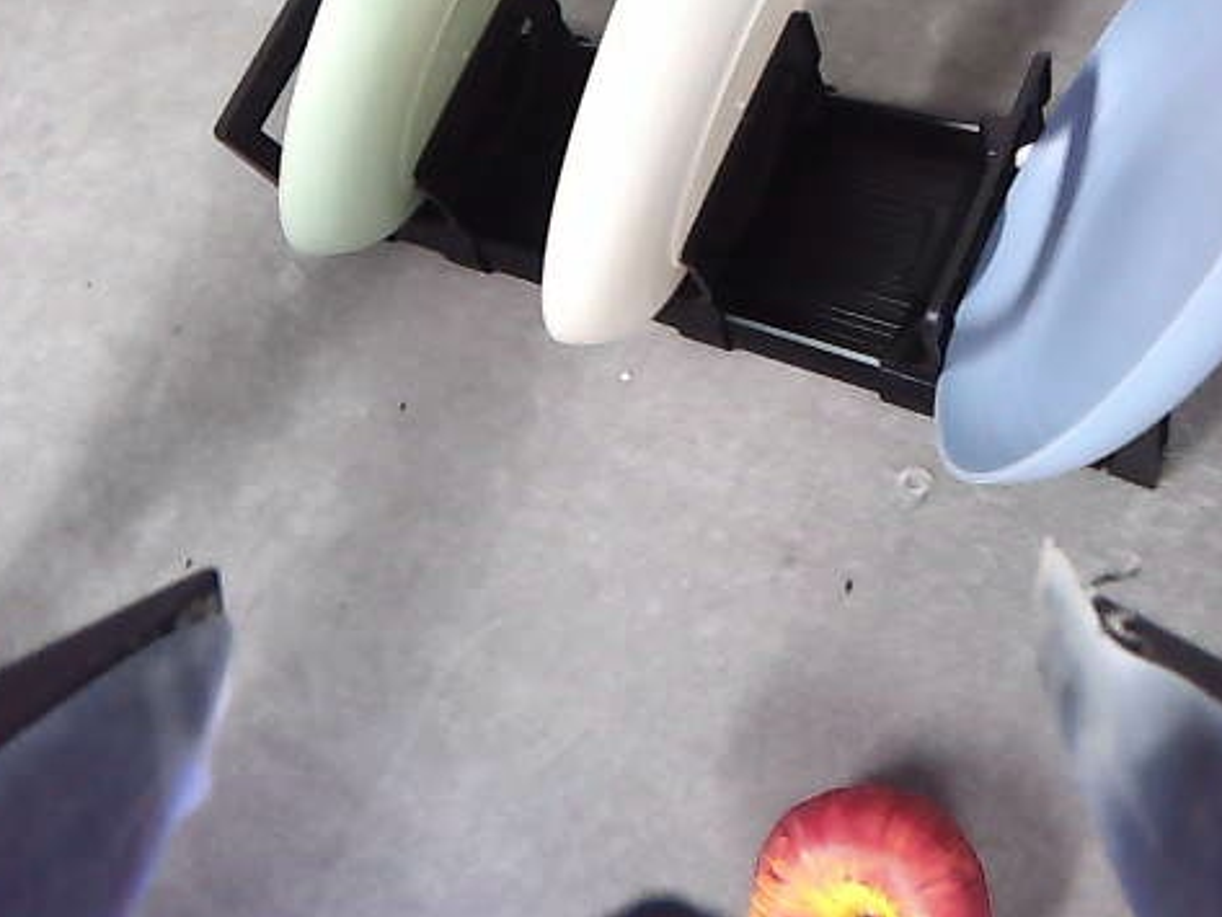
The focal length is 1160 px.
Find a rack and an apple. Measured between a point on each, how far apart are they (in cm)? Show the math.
Rack: at (848, 228), depth ≈ 46.4 cm
Apple: at (869, 900), depth ≈ 32.9 cm
Difference in the image plane ≈ 20.8 cm
Depth difference = 46.4 - 32.9 = 13.5 cm
Straight-line distance = √(difference in the image plane² + depth difference²) = √(20.8² + 13.5²) = 24.8 cm
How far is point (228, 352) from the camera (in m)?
0.565
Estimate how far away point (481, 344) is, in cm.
51.5
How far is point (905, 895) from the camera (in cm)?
32.5
